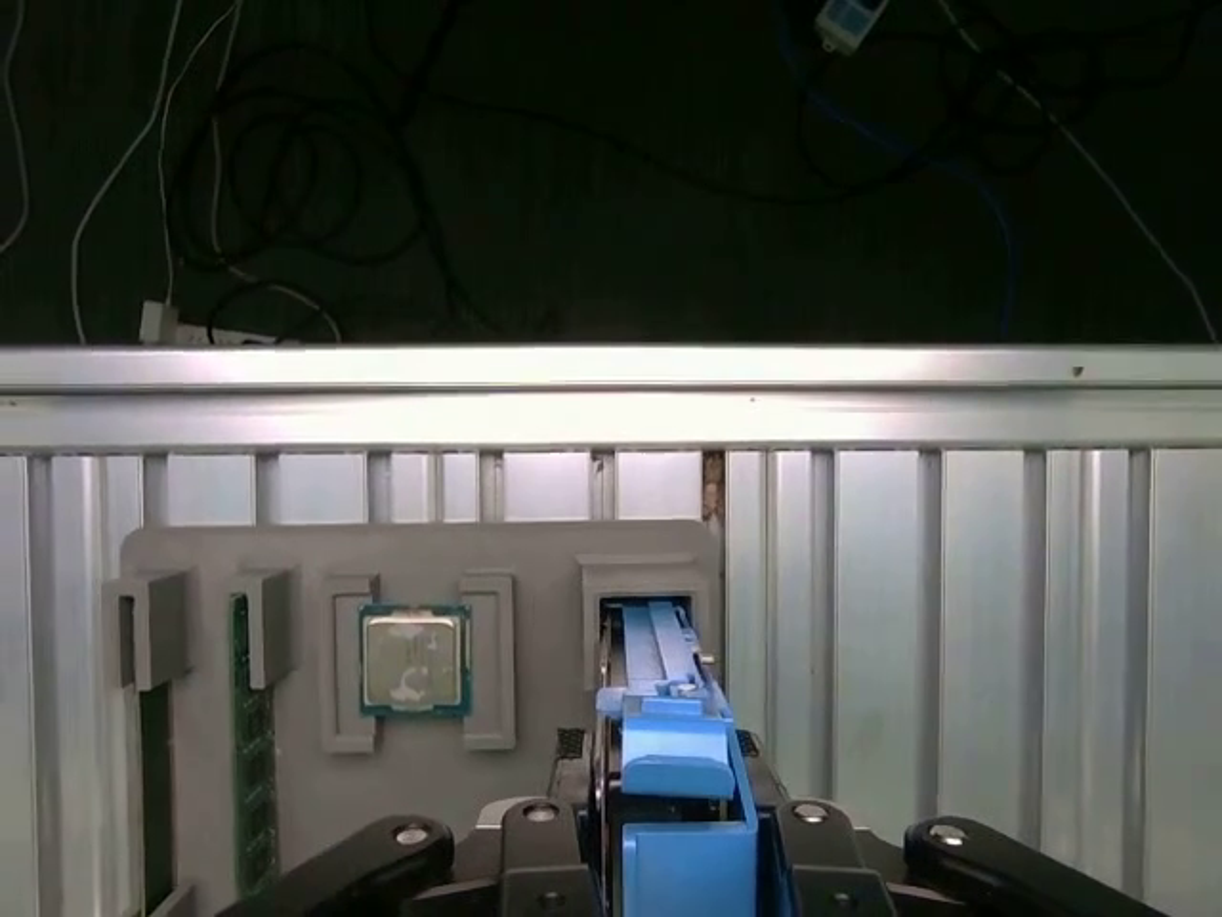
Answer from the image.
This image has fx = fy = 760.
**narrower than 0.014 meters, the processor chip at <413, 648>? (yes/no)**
no

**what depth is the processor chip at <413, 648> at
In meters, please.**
about 0.247 meters

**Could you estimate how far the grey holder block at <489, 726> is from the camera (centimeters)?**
about 25.3 centimeters

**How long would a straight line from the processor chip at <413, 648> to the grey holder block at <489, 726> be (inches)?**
about 1.5 inches

